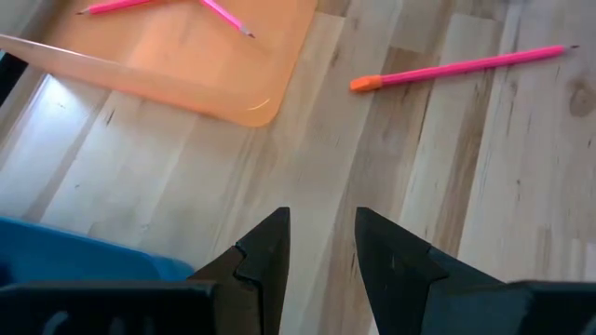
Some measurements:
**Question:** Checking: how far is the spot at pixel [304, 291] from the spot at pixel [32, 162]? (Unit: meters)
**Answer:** 0.254 m.

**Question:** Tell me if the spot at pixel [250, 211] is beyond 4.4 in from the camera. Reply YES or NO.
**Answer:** YES.

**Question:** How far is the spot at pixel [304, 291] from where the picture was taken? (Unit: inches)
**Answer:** 8.2 in.

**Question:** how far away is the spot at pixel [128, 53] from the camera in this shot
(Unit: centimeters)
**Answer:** 27.7 cm.

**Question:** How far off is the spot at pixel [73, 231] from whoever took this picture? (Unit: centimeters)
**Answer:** 23.4 cm.

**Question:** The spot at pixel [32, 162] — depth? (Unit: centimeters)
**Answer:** 25.5 cm.

